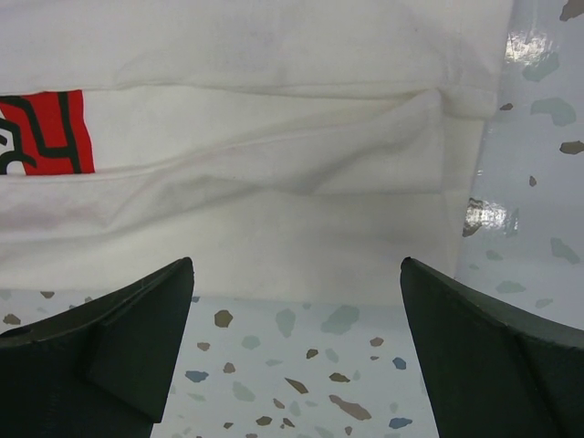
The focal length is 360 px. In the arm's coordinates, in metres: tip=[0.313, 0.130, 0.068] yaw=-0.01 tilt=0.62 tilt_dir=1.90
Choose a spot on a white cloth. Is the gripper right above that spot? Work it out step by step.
White cloth: at (298, 195)
Going straight down, the gripper lands at: (321, 227)
Gap right in the image ~ -0.012 m
Gap up in the image ~ 0.018 m
Image right, in the arm's axes = (cos(yaw), sin(yaw)) = (cos(-0.01), sin(-0.01)) = (1.000, -0.010)
Image up, in the arm's axes = (-sin(yaw), cos(yaw)) = (0.010, 1.000)
Move = gap right * image right + gap up * image up = -0.012 * (1.000, -0.010) + 0.018 * (0.010, 1.000) = (-0.012, 0.018) m
Target = tip + move = (0.313, 0.130) + (-0.012, 0.018) = (0.301, 0.148) m
Length of the move = sqrt((-0.012)**2 + 0.018**2) = 0.022 m
Lined up (within 0.02 m)? 0.022 >= 0.02, so no
